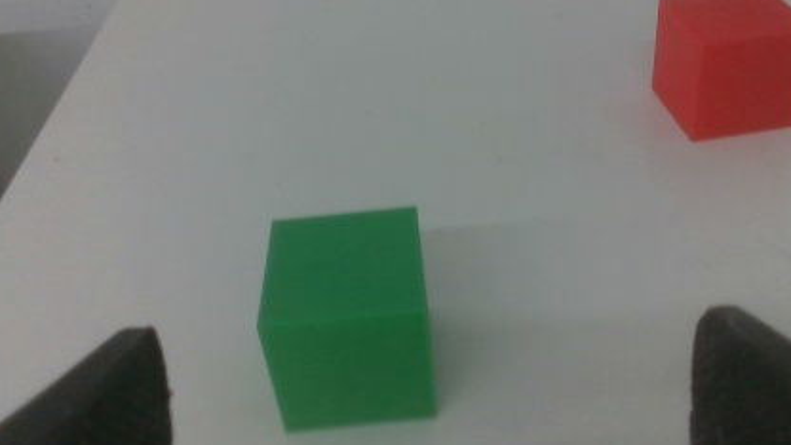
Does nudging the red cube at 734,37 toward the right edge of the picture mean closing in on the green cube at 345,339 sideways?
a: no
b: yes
a
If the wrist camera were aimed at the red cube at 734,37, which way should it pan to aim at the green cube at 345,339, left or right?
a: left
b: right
a
